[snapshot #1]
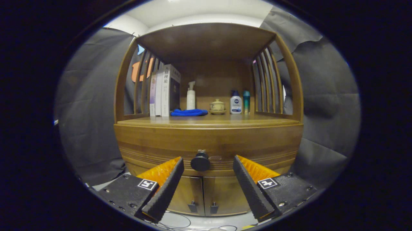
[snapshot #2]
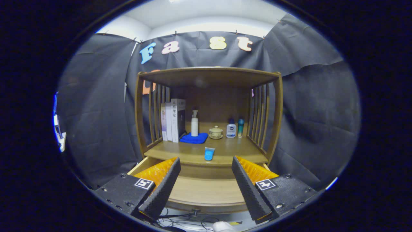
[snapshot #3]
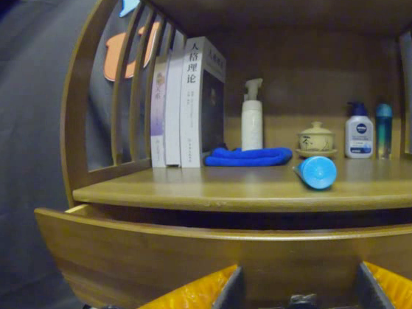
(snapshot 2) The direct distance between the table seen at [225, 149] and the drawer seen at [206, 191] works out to 25cm.
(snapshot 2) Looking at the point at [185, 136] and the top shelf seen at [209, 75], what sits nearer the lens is the top shelf seen at [209, 75].
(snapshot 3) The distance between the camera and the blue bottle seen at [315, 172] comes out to 19cm.
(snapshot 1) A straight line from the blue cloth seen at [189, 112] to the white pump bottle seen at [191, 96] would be 13cm long.
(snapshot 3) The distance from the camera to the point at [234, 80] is 53cm.
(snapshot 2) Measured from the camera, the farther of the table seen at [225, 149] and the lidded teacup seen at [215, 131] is the lidded teacup.
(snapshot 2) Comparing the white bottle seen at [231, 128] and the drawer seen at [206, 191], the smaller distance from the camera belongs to the drawer.
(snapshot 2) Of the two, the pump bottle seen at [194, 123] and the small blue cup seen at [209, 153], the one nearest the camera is the small blue cup.
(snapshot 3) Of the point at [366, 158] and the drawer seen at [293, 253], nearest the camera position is the drawer seen at [293, 253].
